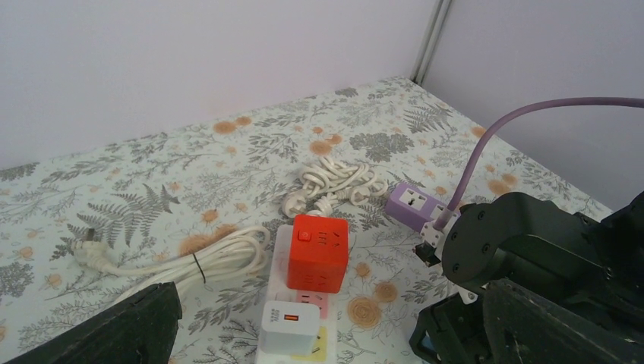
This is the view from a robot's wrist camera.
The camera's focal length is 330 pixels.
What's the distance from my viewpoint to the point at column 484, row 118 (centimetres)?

Estimated at 77.9 centimetres.

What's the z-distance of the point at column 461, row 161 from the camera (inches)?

It's roughly 24.6 inches from the lens.

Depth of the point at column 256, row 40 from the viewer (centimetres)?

56.5 centimetres.

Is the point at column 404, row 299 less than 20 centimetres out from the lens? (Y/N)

N

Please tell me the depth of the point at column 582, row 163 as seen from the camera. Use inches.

25.1 inches, roughly.

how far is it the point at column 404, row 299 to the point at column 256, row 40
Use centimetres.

Roughly 47.3 centimetres in a straight line.

